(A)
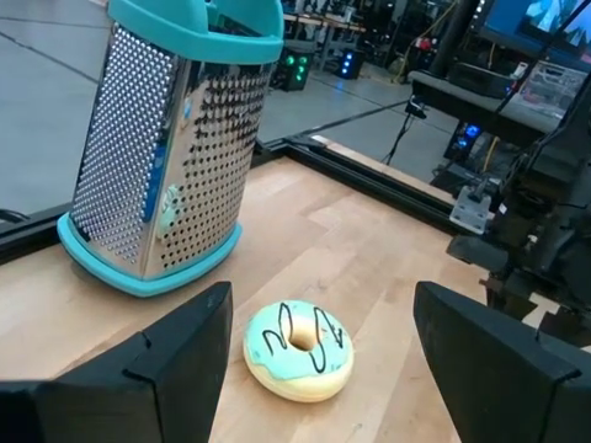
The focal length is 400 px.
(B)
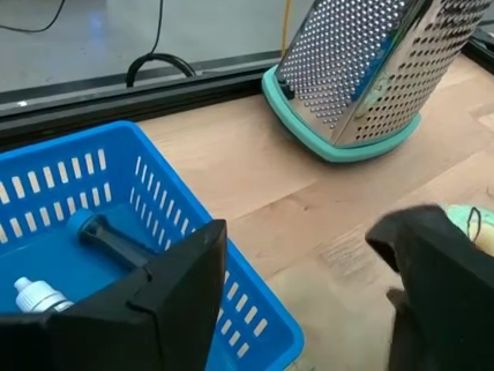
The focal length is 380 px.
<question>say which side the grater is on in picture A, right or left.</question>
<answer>left</answer>
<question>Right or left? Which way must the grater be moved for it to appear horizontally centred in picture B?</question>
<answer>left</answer>
